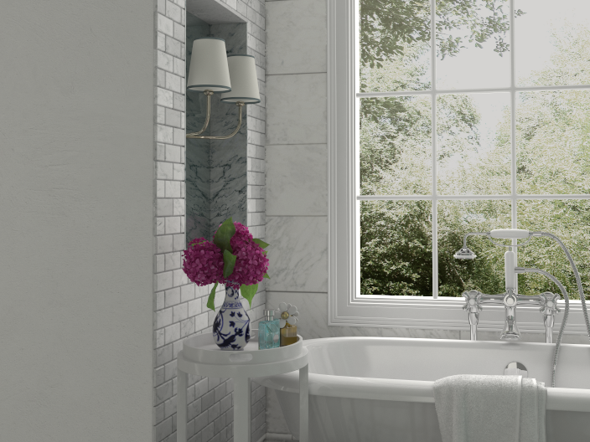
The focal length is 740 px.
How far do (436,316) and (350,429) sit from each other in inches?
42.2

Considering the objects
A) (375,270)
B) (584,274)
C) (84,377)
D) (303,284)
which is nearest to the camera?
(84,377)

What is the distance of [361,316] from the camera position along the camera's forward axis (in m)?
3.71

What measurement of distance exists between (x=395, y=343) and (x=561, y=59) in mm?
5938

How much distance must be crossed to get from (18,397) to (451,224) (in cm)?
642

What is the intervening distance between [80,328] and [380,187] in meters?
6.34

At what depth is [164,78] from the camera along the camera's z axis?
2721mm

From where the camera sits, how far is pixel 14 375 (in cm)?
285

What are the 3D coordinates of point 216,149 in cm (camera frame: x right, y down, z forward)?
(-38, -35, 360)

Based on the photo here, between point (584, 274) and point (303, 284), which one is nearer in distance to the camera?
point (303, 284)

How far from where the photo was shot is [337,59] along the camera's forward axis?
371 centimetres

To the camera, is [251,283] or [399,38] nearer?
[251,283]

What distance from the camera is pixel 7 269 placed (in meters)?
2.86

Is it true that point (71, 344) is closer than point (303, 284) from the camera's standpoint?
Yes

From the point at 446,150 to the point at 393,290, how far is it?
1.77m

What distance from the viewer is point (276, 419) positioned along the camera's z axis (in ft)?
12.6

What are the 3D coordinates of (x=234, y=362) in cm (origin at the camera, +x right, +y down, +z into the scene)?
(-19, 45, 242)

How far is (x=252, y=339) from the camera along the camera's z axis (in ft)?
9.24

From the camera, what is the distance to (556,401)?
241 cm

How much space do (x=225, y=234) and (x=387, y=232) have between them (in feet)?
20.8

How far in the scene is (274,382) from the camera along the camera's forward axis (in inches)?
108

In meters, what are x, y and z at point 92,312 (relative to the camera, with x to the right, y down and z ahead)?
(-0.73, 0.33, 2.76)

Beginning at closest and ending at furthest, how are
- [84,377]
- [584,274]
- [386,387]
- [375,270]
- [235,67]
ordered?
[386,387]
[84,377]
[235,67]
[584,274]
[375,270]
